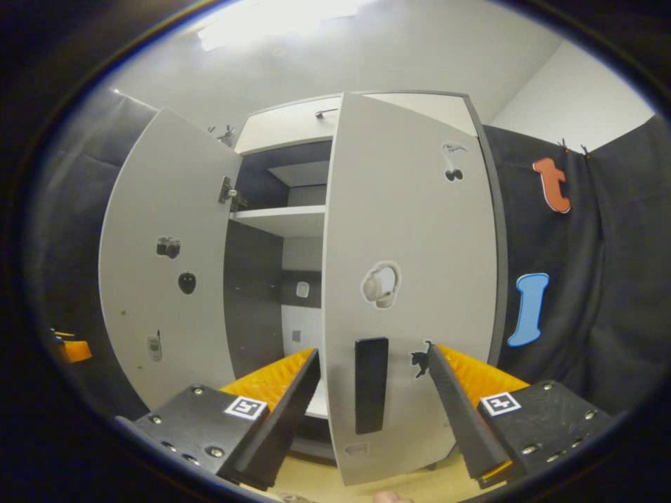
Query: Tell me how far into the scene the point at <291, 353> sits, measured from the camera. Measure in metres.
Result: 0.678 m
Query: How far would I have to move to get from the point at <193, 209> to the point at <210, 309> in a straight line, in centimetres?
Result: 20.9 cm
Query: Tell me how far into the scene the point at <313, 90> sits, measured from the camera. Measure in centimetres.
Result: 147.9 cm
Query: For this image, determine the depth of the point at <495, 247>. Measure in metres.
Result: 0.283 m
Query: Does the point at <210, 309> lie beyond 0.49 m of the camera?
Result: no
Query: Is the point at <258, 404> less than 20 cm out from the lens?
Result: yes
